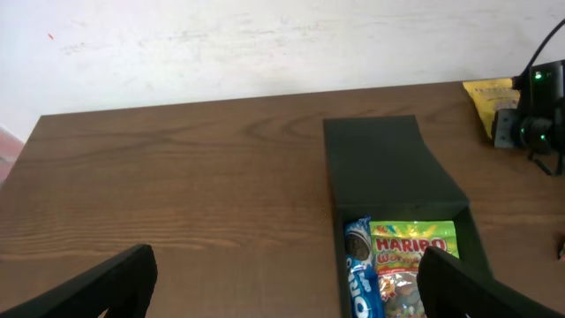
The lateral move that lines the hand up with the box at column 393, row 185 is 18.0 cm to the right.
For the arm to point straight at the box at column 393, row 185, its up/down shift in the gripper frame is 17.5 cm down.
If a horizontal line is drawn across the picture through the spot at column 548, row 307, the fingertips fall above it.
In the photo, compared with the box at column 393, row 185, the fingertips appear lower.
